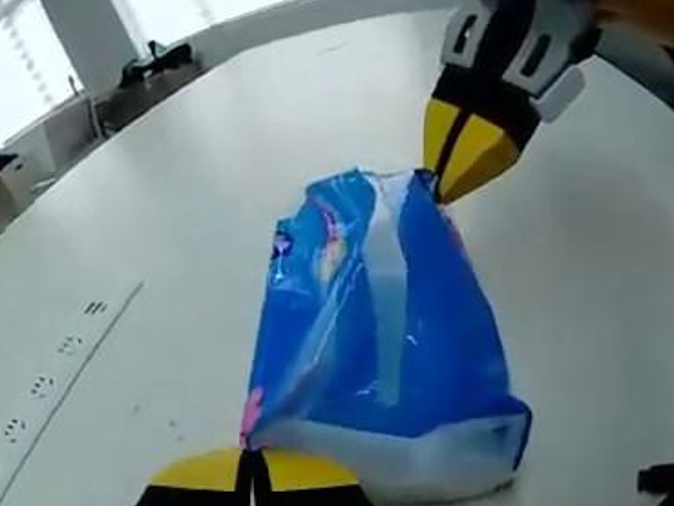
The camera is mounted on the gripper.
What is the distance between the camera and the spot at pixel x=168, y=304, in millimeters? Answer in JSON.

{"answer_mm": 261}

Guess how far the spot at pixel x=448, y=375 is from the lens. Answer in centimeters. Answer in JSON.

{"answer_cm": 10.2}

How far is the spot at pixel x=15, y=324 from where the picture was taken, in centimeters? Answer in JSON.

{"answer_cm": 29.8}

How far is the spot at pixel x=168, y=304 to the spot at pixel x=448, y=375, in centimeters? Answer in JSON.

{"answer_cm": 22.1}

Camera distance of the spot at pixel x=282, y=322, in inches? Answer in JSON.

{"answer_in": 5.0}

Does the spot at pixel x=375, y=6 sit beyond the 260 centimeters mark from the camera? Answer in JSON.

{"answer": false}

